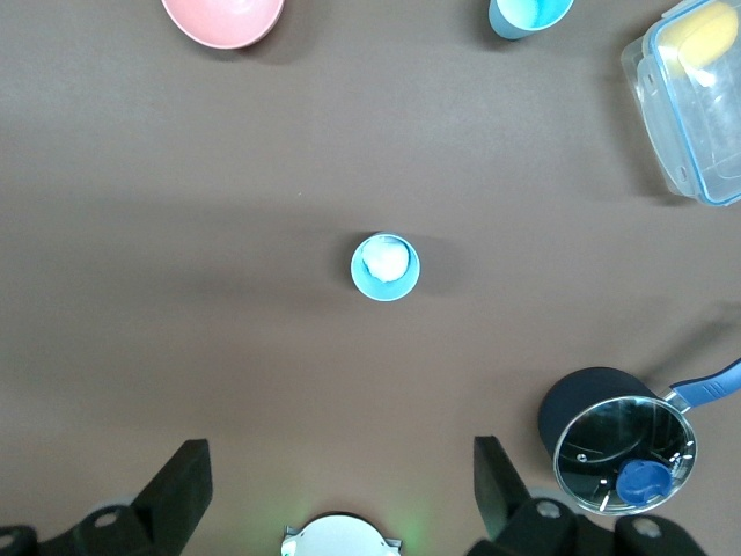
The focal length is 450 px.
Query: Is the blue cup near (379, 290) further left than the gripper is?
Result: No
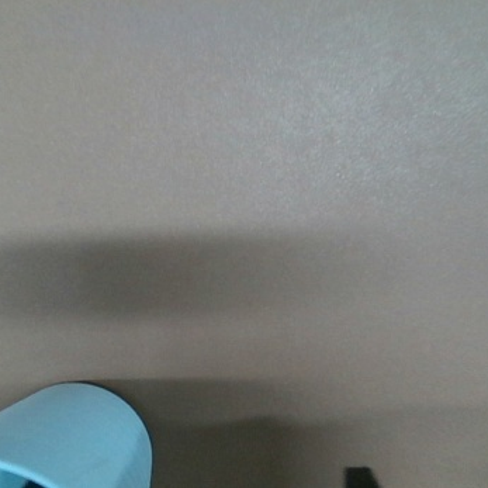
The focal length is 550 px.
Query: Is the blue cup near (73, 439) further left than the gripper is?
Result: Yes
